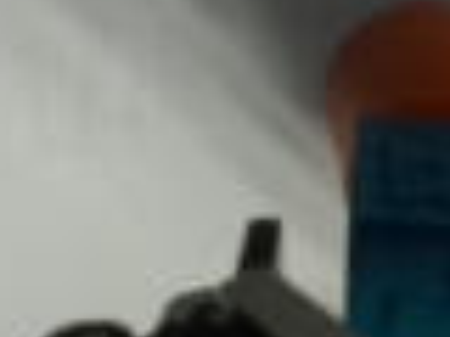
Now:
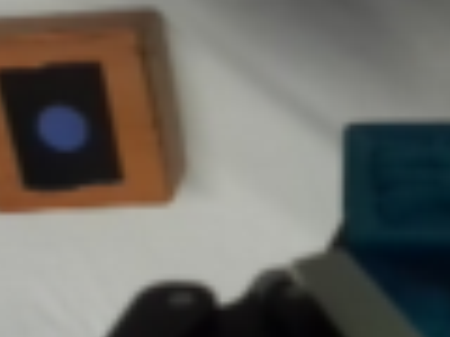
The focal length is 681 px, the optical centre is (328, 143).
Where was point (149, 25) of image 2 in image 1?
out of view
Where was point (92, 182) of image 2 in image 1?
out of view
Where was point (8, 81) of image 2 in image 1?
out of view
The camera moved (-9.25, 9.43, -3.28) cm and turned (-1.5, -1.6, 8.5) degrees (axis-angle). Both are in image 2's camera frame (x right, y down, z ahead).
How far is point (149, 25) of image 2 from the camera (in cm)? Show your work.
Match in image 1: out of view, so can't triangulate
Depth: about 31.0 cm
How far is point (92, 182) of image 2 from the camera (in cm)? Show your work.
Match in image 1: out of view, so can't triangulate
Depth: about 32.0 cm
